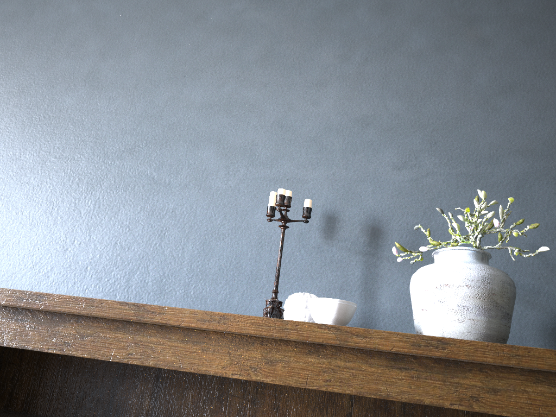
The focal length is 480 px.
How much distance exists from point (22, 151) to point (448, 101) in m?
1.60

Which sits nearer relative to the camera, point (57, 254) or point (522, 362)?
point (522, 362)

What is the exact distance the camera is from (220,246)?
5.28ft

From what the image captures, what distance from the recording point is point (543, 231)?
145cm

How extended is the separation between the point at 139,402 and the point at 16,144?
113 cm

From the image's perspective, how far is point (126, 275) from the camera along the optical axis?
5.35ft

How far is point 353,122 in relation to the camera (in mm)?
1678

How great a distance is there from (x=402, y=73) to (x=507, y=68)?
1.15 feet

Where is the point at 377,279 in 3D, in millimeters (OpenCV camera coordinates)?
(306, 197, 1487)

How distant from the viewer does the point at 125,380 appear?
1468 millimetres

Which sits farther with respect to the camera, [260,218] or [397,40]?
[397,40]

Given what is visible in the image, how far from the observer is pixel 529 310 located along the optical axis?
1.39 meters

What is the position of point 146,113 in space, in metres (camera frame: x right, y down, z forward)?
(-0.50, -0.39, 1.83)

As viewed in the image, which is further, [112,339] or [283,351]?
[112,339]

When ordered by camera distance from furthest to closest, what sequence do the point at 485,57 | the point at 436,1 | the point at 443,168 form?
the point at 436,1 → the point at 485,57 → the point at 443,168

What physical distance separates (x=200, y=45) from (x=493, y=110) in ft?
3.65

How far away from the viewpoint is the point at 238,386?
4.62 feet

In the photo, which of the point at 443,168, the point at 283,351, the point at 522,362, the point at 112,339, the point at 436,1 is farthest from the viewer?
the point at 436,1

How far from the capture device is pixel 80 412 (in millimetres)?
1459

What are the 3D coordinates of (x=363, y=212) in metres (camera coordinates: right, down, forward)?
(0.28, -0.01, 1.57)

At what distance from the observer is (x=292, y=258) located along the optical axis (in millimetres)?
1555

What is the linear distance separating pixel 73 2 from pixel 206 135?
3.11 ft

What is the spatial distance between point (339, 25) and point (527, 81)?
27.3 inches
